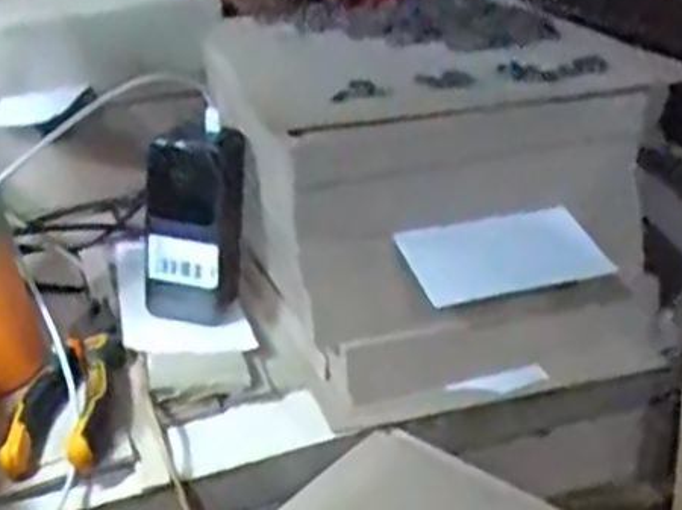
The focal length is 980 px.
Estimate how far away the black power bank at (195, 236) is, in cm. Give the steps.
Edge pixels: (197, 128), (188, 323)
True span ≈ 13.0 cm
Span in the image = √((197 − 188)² + (323 − 128)²) = 195 px
Depth = focal length × true span ÷ span in the image = 980 × 13.0 ÷ 195 = 65.3 cm
